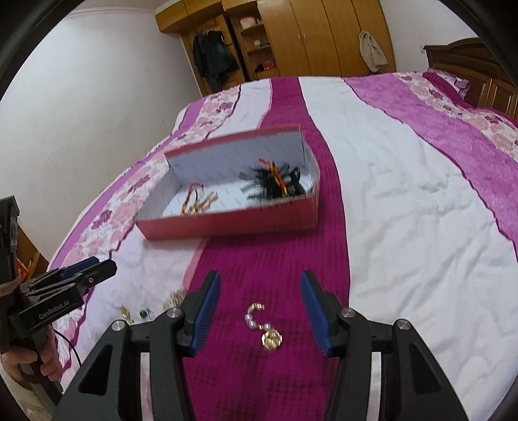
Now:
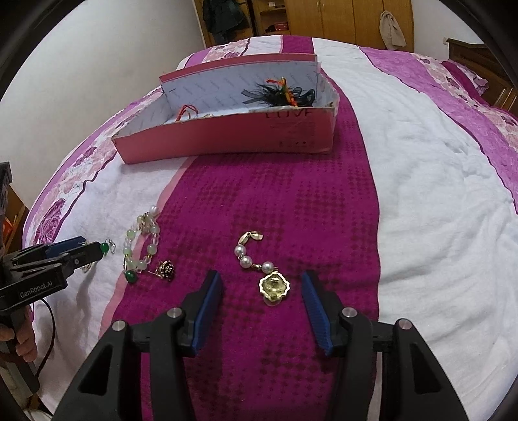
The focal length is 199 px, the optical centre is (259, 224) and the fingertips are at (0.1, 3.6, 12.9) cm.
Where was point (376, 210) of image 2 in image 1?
[348, 280]
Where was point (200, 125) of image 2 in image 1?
[209, 219]
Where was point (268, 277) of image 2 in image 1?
[267, 333]
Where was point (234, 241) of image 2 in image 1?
[245, 311]
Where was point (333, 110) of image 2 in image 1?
[313, 198]
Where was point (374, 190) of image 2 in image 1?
[347, 262]
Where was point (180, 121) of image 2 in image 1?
[193, 212]
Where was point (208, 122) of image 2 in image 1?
[215, 217]
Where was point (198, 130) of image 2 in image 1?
[208, 221]
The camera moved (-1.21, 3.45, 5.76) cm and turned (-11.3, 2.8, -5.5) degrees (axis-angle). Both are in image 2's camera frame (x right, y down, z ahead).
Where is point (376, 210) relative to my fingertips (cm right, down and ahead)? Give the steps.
Match in image 1: (348, 280)
Lens distortion: too large to triangulate
Depth by eye ≈ 12.6 cm
Right of the camera ≈ 8.5 cm
Down from the camera ≈ -1.0 cm
From the fingertips = (right, down, depth) − fingertips = (8.5, -1.0, 12.6) − (0.1, 3.6, 12.9) = (8.4, -4.6, -0.3) cm
Between the fingers? no
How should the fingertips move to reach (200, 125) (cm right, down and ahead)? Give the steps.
Match in image 1: (209, 219)
Lens distortion: too large to triangulate
Depth by eye ≈ 16.7 cm
Right of the camera ≈ -5.6 cm
Down from the camera ≈ -9.4 cm
From the fingertips = (right, down, depth) − fingertips = (-5.6, -9.4, 16.7) − (0.1, 3.6, 12.9) = (-5.7, -13.0, 3.8) cm
Between the fingers? no
